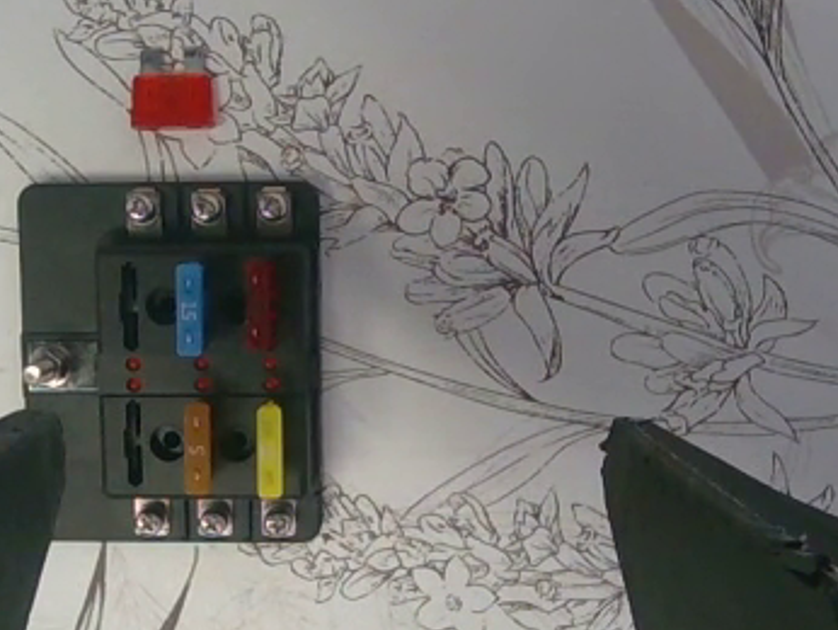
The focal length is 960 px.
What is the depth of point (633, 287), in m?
0.22
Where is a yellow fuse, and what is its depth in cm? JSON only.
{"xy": [272, 439], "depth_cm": 20.0}
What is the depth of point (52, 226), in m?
0.22
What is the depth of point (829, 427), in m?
0.23
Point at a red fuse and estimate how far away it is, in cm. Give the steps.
Pixel: (170, 100)
Edges: (131, 90), (214, 90)
Apparent size = 214 - 131 = 83 px
Real size ≈ 1.9 cm
Distance from the camera = focal length · real size / apparent size = 960 · 1.9 / 83 = 22.0 cm
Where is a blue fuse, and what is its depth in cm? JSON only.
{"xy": [190, 272], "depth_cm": 19.6}
